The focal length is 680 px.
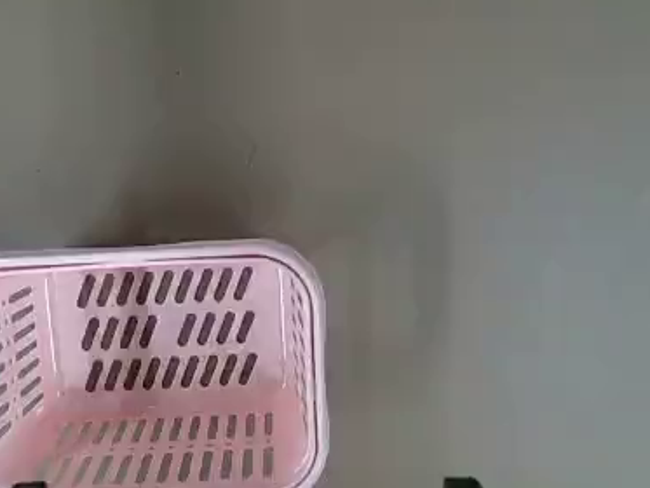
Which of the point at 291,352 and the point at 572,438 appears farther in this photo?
the point at 572,438

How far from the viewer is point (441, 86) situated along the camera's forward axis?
0.605 m

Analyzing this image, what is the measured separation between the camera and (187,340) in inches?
24.57

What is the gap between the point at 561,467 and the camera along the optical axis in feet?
2.178

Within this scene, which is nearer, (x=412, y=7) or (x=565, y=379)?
(x=412, y=7)

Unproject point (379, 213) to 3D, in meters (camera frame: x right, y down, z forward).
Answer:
(0.048, -0.028, 0.619)

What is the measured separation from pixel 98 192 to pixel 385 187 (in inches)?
10.25

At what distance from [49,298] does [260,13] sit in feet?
1.054

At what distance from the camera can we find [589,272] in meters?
0.637

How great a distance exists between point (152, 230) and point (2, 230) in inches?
5.43

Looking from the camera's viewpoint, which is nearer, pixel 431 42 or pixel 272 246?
pixel 272 246

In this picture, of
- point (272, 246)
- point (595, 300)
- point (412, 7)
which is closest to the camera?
point (272, 246)

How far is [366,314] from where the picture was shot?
632 mm

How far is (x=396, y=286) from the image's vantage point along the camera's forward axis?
0.629m

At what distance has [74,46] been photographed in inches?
22.90

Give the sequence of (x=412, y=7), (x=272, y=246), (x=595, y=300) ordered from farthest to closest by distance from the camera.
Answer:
(x=595, y=300) > (x=412, y=7) > (x=272, y=246)

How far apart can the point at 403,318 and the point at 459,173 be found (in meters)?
0.142

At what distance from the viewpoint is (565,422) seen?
657mm

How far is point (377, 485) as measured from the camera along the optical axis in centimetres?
65.6

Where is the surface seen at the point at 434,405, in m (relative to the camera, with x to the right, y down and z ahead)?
(0.104, 0.154, 0.648)

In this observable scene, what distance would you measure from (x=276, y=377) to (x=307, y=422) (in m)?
0.135

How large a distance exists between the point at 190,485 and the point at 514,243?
1.161 ft

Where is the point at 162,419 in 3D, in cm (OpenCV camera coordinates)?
(-14.8, 16.0, 60.8)
